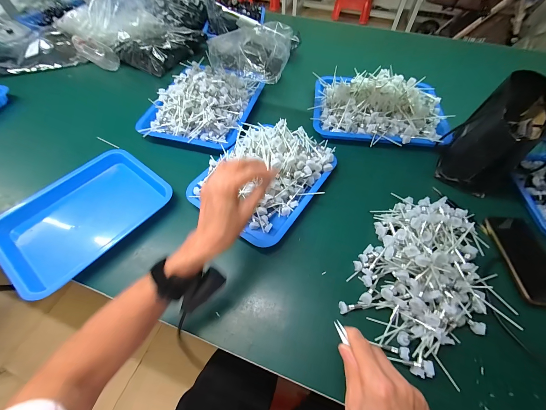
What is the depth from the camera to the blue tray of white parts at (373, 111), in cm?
60.5
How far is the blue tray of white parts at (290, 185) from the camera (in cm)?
47.8
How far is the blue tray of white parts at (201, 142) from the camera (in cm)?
62.7
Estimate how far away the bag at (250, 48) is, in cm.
68.7
